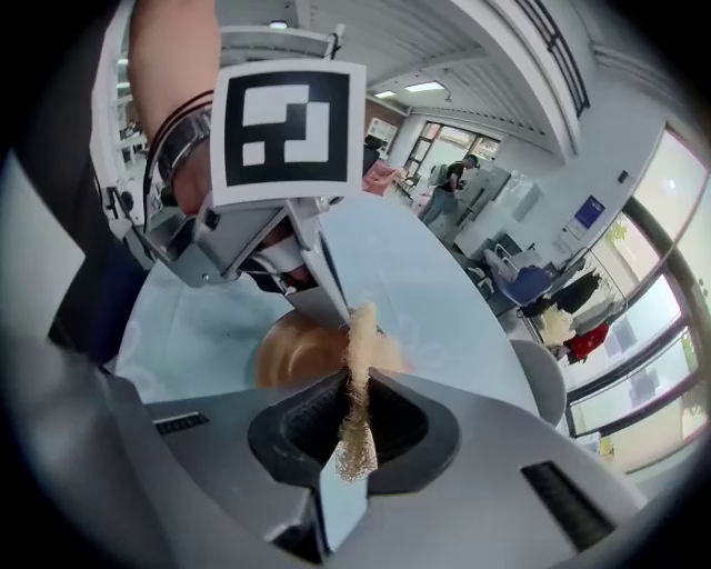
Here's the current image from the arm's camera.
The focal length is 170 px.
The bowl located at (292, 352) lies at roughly 5.9 inches from the camera.
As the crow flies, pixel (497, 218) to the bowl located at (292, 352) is 130.5 inches.
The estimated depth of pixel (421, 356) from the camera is 8.6 inches.
